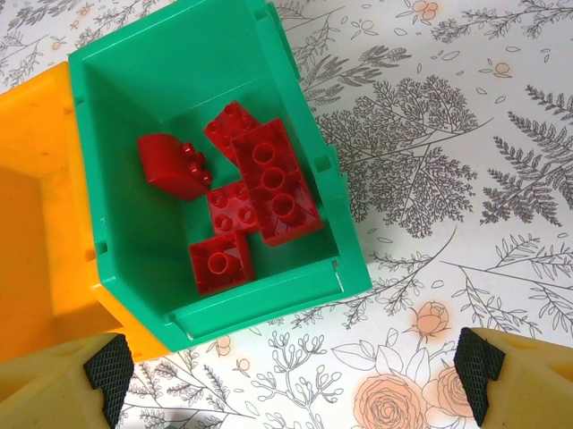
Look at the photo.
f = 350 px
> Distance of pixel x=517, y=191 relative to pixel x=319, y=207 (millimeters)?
roughly 118 millimeters
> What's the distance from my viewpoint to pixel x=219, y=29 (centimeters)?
roughly 21 centimeters
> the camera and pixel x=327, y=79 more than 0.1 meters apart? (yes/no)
yes
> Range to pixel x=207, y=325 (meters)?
roughly 0.19 meters
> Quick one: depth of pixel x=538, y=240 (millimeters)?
roughly 193 millimeters
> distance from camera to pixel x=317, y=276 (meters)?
roughly 0.18 meters
